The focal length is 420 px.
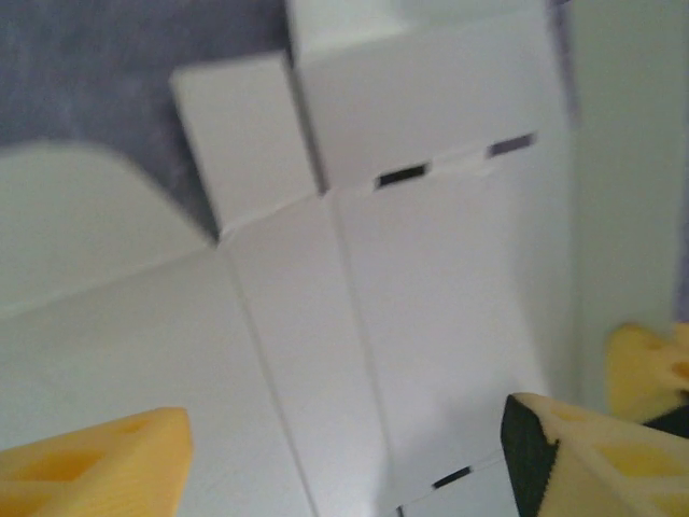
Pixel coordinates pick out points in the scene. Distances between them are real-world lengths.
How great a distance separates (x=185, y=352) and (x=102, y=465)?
0.080m

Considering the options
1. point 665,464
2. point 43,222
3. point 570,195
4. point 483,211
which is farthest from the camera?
point 570,195

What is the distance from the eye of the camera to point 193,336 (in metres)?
0.144

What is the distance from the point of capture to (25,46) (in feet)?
0.375

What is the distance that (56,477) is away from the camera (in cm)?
7.2

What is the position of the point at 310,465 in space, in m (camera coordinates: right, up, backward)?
(-0.012, -0.084, -0.171)

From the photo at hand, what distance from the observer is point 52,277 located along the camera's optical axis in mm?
124

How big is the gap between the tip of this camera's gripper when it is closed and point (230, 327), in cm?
6.9

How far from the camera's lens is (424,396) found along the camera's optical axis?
0.628 ft

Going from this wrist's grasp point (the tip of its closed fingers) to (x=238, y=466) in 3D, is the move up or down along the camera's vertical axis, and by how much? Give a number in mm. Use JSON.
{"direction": "down", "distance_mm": 43}

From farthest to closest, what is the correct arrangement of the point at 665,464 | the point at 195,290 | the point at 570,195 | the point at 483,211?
the point at 570,195 → the point at 483,211 → the point at 195,290 → the point at 665,464

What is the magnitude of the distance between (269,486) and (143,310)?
0.279 feet

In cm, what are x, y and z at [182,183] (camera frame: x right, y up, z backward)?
(-5.1, 2.4, -13.6)

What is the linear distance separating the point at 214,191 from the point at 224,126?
0.021 metres

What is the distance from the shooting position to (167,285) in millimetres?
138

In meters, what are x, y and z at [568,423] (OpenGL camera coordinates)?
(0.041, -0.029, -0.075)

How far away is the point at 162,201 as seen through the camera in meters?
0.134

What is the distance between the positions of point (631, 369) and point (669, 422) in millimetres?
22

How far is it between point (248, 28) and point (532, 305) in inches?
7.03

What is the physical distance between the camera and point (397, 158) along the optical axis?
16.9cm

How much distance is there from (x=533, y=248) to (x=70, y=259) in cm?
19.5

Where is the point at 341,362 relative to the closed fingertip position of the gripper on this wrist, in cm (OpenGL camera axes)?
(0.0, -0.7, -7.7)

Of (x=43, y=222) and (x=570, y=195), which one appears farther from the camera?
(x=570, y=195)

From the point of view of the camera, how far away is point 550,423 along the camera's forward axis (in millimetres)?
75

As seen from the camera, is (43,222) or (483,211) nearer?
(43,222)

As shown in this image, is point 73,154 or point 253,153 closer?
point 73,154

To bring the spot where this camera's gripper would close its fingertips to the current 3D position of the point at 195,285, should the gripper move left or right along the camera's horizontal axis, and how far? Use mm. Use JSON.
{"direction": "left", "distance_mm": 50}
